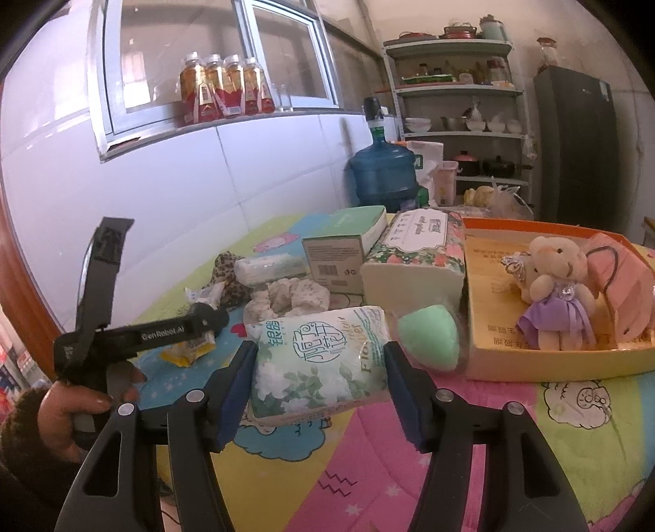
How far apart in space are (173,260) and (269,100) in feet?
1.561

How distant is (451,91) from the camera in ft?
4.173

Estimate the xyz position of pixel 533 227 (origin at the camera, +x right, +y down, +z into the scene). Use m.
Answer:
(0.283, -0.070, 0.244)

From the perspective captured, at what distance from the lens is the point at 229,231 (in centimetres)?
51.0

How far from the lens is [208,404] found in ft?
0.231

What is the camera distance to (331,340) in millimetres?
110

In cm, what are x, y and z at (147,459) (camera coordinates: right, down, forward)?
(-5.3, 5.5, 4.8)

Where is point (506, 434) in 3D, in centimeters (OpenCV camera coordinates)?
(5.4, 4.5, 4.9)

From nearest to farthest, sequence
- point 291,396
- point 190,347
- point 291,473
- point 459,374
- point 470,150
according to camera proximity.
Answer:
point 291,396 < point 291,473 < point 459,374 < point 190,347 < point 470,150

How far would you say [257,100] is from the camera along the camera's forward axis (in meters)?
0.504

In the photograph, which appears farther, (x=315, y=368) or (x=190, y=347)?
(x=190, y=347)

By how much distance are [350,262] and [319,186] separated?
0.628m

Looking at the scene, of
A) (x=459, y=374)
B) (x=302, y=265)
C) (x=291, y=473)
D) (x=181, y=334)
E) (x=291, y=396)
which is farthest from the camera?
(x=302, y=265)

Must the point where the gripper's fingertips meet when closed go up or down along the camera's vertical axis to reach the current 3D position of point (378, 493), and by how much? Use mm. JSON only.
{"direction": "down", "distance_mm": 80}

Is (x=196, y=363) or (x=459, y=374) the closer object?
(x=459, y=374)

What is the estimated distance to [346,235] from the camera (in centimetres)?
22.6

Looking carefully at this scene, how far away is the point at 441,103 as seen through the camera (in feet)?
4.913

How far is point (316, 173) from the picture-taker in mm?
772

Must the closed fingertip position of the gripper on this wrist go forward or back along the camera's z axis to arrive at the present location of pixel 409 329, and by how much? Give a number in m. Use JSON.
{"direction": "forward", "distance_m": 0.035}

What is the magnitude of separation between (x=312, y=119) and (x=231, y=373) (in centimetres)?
85.2

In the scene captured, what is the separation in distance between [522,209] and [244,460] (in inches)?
44.13

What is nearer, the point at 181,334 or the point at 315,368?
the point at 315,368

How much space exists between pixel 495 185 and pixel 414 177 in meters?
0.407

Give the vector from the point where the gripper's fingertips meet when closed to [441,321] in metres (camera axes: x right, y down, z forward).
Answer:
(0.077, -0.009, 0.023)

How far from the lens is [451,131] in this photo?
1414 millimetres

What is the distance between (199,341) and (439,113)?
2.224 meters

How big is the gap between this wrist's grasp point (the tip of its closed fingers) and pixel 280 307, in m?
0.132
